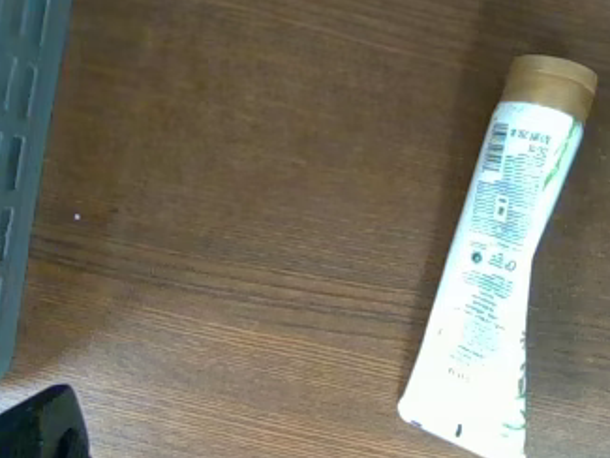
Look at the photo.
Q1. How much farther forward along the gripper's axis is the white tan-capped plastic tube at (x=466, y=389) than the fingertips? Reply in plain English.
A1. The approach-axis offset between the TCP and the white tan-capped plastic tube at (x=466, y=389) is 17.6cm.

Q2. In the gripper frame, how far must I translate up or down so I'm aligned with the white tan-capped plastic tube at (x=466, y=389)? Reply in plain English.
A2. The up/down move of the end effector in its own frame that lines it up with the white tan-capped plastic tube at (x=466, y=389) is 16.1cm down.

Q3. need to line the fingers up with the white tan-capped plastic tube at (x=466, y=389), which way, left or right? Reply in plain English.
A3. To bring the tool in line with the white tan-capped plastic tube at (x=466, y=389), nudge it right.

